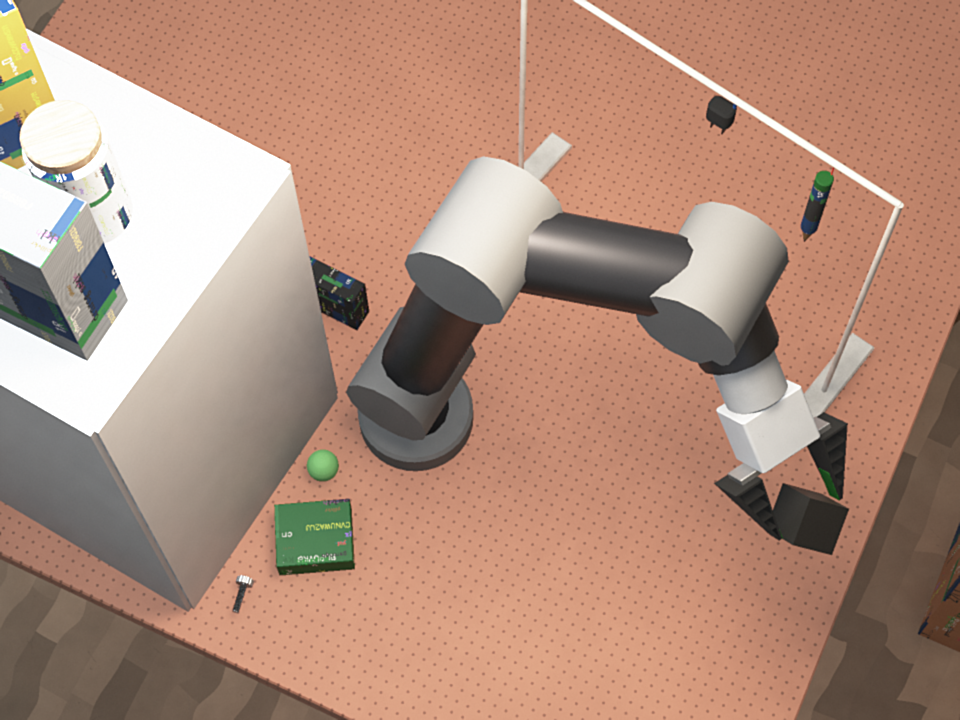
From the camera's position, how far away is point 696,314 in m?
1.453

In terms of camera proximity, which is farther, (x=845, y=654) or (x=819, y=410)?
(x=845, y=654)

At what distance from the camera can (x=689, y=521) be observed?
6.197 feet

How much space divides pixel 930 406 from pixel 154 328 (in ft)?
5.871

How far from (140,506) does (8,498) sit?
35.6cm

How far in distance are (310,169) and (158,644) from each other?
100.3 cm

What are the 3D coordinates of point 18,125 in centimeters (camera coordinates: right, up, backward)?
(-38.9, 19.8, -146.9)

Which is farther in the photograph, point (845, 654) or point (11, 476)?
point (845, 654)

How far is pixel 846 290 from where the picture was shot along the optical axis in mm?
2006

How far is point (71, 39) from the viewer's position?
216.7cm

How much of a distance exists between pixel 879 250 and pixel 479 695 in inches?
24.09

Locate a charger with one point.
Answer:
(720,113)

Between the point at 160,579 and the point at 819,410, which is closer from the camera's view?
the point at 160,579

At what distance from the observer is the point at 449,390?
1.814 metres

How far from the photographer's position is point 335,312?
1977 mm

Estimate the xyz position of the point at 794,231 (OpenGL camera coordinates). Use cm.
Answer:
(36.8, 15.0, -204.0)

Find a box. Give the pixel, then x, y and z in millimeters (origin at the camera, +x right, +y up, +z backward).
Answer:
(314, 537), at (-176, -189, -1854)

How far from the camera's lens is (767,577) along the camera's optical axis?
1.861 meters

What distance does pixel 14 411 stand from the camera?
148.9 centimetres
